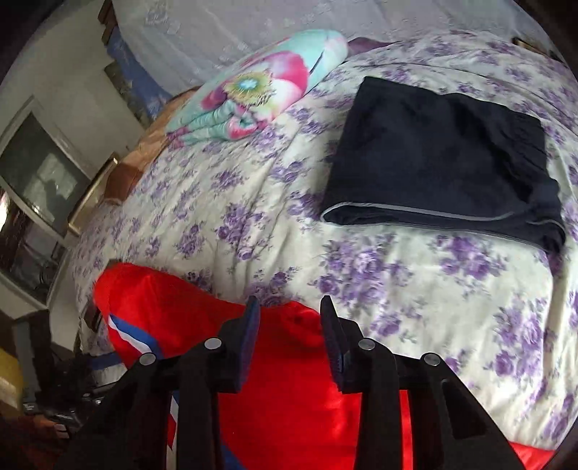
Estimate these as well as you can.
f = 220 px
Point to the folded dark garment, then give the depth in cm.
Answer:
[440, 162], 15 cm
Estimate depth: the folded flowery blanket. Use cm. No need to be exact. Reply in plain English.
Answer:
Around 30 cm.
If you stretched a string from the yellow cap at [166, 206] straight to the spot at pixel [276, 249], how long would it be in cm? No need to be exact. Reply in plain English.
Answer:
I don't see a yellow cap.
